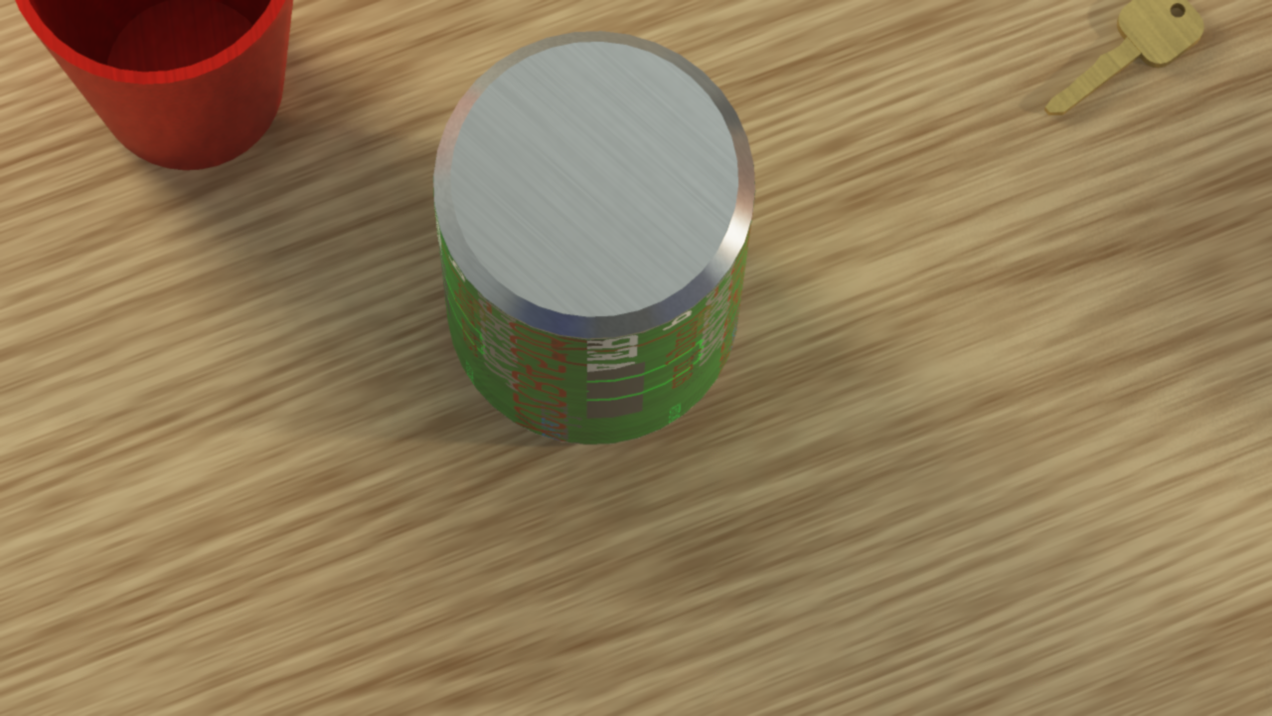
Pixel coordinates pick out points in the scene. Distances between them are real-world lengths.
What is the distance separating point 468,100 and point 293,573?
0.482 feet

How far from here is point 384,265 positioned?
106.2cm

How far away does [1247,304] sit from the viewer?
1.062m

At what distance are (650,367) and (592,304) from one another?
0.136 ft

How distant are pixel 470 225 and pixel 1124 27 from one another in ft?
0.704

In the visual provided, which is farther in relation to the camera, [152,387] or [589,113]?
[152,387]

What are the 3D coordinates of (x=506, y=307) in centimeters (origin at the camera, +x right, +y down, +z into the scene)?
(-3.0, -1.1, 94.9)

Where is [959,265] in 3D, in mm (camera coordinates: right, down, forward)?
(83, -24, 1064)

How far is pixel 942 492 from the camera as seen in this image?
1.049 metres

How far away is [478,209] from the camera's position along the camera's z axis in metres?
0.951

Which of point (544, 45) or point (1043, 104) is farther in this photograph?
point (1043, 104)

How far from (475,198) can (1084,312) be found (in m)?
0.188

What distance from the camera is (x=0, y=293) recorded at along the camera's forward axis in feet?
3.474

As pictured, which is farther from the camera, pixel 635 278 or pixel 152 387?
pixel 152 387

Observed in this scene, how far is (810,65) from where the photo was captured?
3.535ft

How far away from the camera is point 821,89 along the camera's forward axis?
1.076 metres

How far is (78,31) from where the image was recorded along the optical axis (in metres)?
1.040
